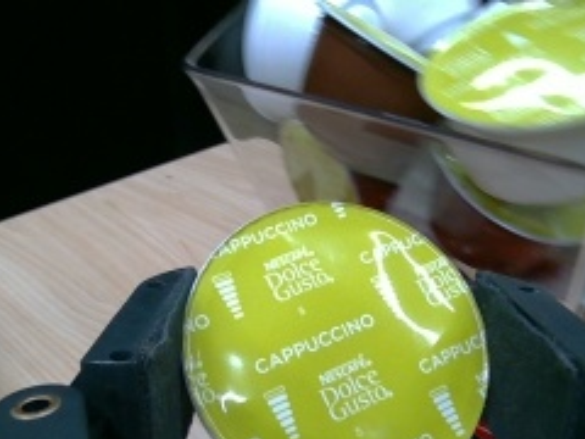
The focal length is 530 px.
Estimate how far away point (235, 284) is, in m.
0.08
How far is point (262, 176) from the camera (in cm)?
19.9
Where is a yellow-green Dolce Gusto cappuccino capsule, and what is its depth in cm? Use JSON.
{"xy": [337, 349], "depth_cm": 7.8}
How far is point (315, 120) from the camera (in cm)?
14.4
